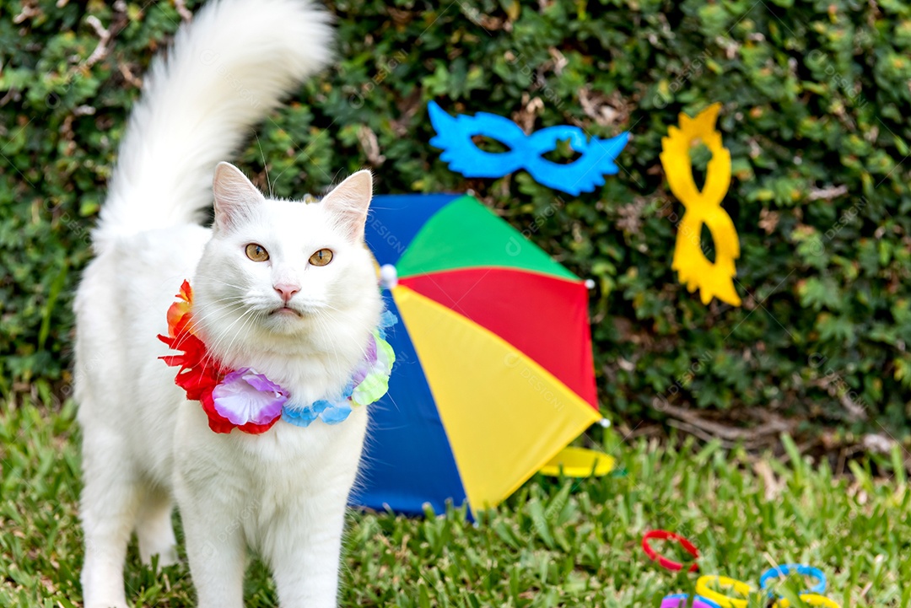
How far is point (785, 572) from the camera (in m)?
2.90
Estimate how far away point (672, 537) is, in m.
3.06
